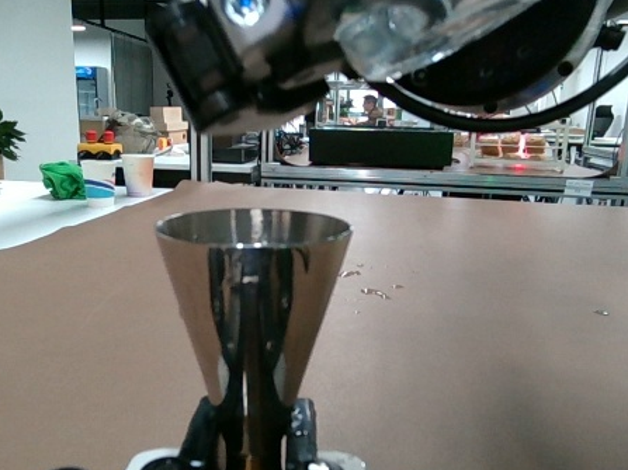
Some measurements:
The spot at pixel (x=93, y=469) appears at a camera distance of 10.5 in.
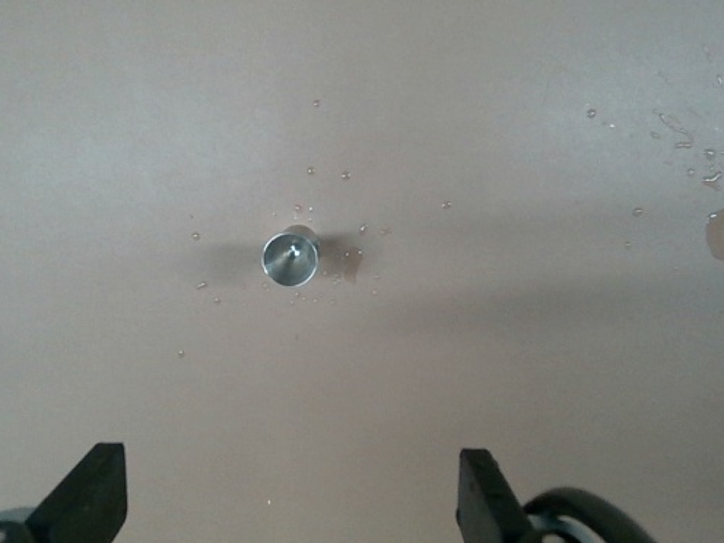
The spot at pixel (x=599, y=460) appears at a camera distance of 26.1 in.
